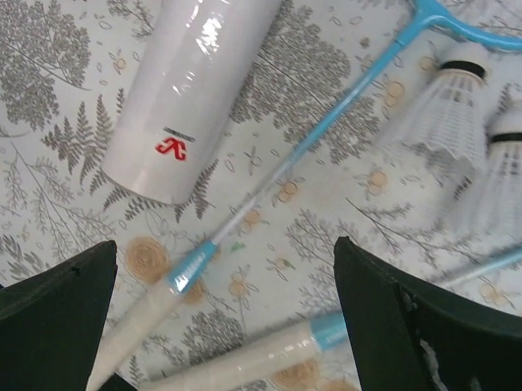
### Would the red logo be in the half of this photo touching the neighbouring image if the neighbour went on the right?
No.

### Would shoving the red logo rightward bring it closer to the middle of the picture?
Yes.

